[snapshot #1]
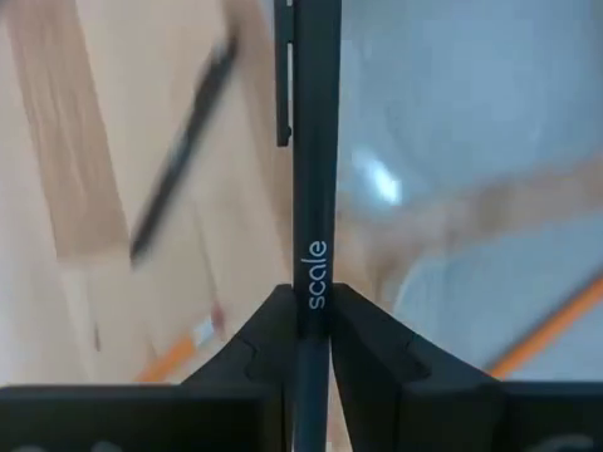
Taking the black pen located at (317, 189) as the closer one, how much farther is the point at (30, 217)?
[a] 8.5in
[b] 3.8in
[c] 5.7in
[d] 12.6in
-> c
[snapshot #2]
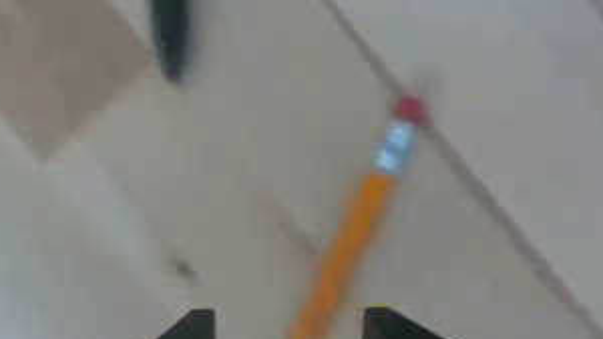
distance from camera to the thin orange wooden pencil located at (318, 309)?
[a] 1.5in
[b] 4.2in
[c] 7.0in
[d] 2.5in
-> c
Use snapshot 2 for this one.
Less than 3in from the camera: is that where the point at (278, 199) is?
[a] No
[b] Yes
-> a
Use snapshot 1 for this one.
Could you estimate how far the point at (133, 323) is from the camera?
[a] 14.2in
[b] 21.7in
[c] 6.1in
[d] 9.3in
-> d
